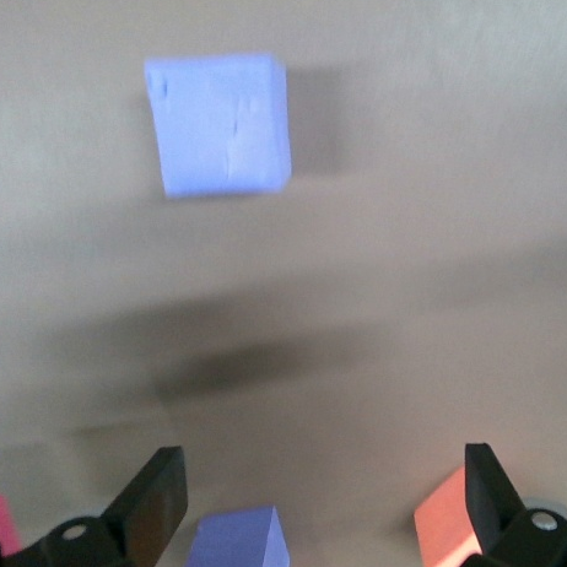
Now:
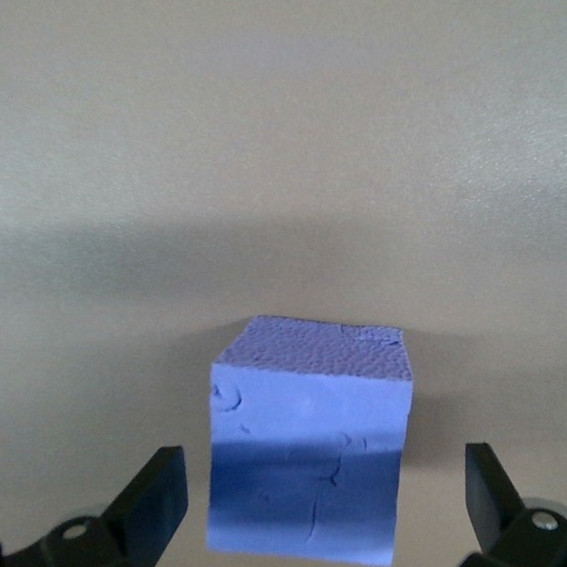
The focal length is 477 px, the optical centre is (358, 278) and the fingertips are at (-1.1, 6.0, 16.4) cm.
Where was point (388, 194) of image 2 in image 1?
out of view
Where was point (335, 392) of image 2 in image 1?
[224, 76]
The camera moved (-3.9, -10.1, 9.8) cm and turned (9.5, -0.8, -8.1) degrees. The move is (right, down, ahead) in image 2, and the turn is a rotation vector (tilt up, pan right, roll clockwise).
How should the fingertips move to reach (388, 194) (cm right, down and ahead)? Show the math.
Same point in image 1: out of view, so can't triangulate
Depth by eye ≈ 18.5 cm
Right of the camera = (x - centre x) × depth / focal length = (388 - 358) × 18.5 / 477 = 1.2 cm
Down from the camera = (y - centre y) × depth / focal length = (194 - 278) × 18.5 / 477 = -3.3 cm
From the fingertips = (right, down, depth) - fingertips = (1.2, -3.3, 18.5) - (-1.1, 6.0, 16.4) = (2.3, -9.3, 2.1) cm
Is that point where the fingertips would close? no
